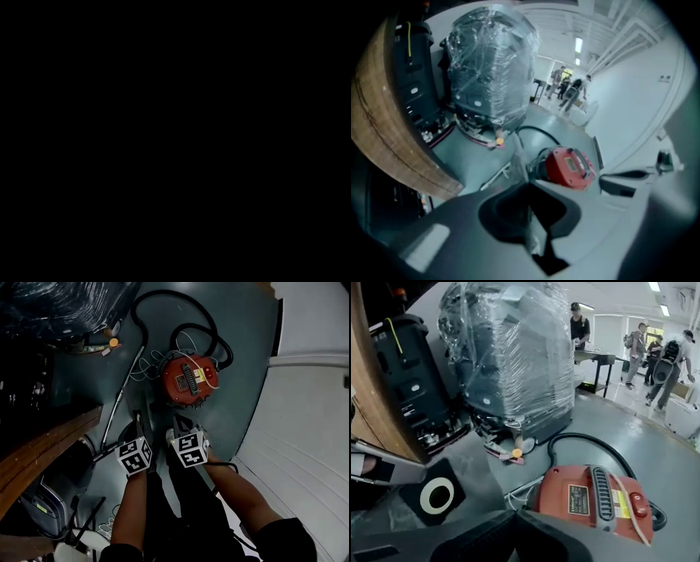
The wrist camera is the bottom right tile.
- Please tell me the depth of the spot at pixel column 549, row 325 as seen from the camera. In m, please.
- The depth is 0.617 metres.
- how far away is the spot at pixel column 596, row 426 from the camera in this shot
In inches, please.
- Roughly 45.1 inches from the viewpoint.
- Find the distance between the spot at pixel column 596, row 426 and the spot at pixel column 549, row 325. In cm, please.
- About 90.5 centimetres, straight-line.
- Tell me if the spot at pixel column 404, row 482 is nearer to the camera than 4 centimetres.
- Nope.
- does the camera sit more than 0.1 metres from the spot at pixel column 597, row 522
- Yep.
